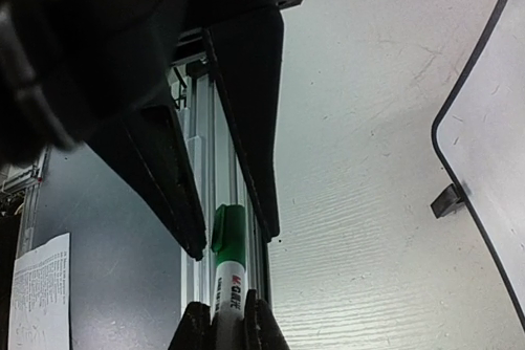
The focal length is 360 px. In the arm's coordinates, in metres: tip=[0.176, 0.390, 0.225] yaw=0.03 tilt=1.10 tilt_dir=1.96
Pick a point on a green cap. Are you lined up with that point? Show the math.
Green cap: pixel (231, 233)
Where the gripper would land, going straight down: (233, 315)
Error right in the picture: about -0.013 m
Error up in the picture: about 0.030 m
Picture right, in the arm's axes = (cos(yaw), sin(yaw)) = (cos(0.03), sin(0.03)) = (1.000, 0.030)
Picture up, in the arm's axes = (-sin(yaw), cos(yaw)) = (-0.030, 1.000)
Move = error right * picture right + error up * picture up = -0.013 * (1.000, 0.030) + 0.030 * (-0.030, 1.000) = (-0.014, 0.030) m
Target = tip + move = (0.176, 0.390) + (-0.014, 0.030) = (0.162, 0.420) m
Distance to move = sqrt((-0.014)^2 + 0.030^2) = 0.033 m
Lined up (within 0.02 m)? 0.033 >= 0.02, so no
